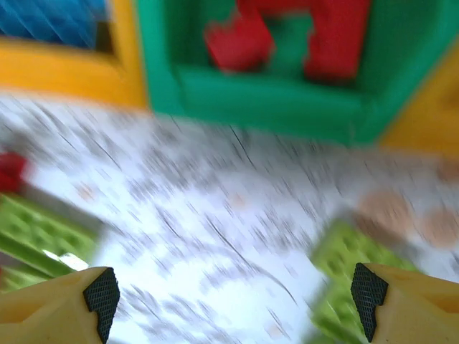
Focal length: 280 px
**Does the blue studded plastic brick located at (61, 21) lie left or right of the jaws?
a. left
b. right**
a

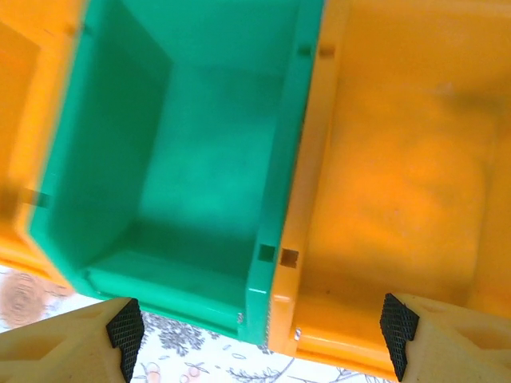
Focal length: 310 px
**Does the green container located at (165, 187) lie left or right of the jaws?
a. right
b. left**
b

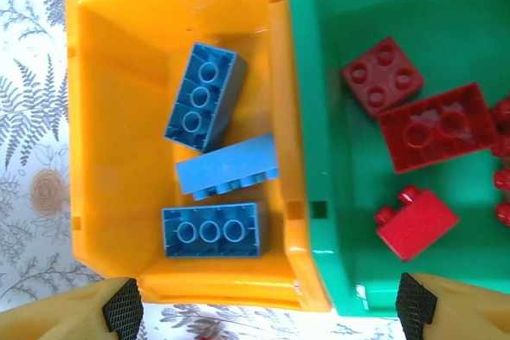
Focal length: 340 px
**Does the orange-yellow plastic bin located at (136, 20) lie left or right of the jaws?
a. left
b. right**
a

